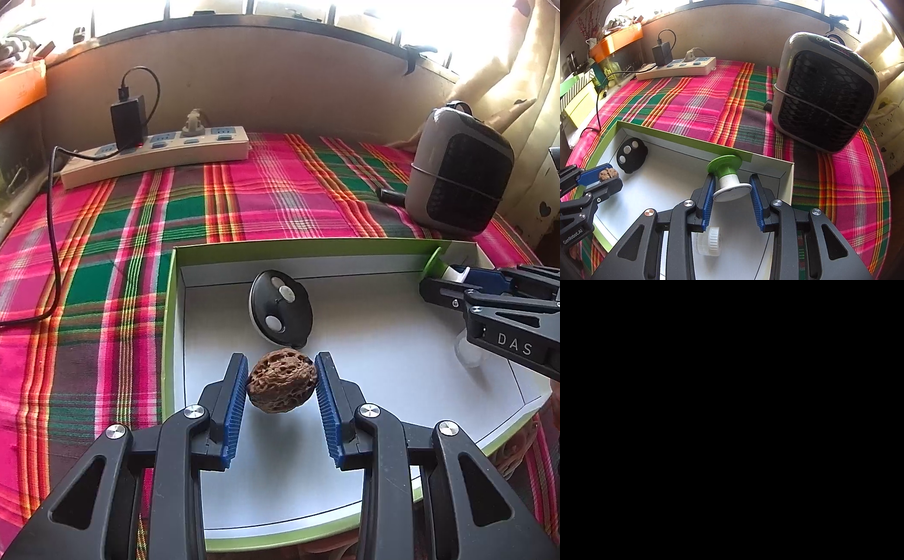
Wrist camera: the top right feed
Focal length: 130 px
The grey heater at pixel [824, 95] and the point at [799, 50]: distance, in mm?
Just about 48 millimeters.
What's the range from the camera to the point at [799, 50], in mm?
It's about 84 millimeters away.
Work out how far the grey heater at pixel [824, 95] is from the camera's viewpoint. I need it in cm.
Close to 9.6 centimeters.
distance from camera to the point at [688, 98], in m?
It's roughly 0.219 meters from the lens.
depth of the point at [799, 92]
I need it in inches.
4.4 inches or so.
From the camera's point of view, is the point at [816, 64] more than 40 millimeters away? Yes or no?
yes
